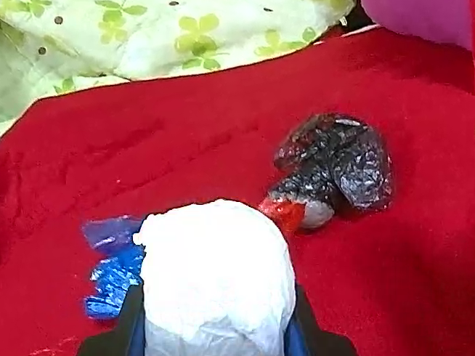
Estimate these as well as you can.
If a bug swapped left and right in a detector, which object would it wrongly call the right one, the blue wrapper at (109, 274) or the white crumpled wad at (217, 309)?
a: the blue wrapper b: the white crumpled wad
a
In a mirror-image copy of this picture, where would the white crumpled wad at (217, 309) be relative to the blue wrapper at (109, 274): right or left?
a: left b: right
a
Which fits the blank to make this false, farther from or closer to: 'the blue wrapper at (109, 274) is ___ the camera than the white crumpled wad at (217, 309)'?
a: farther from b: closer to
b
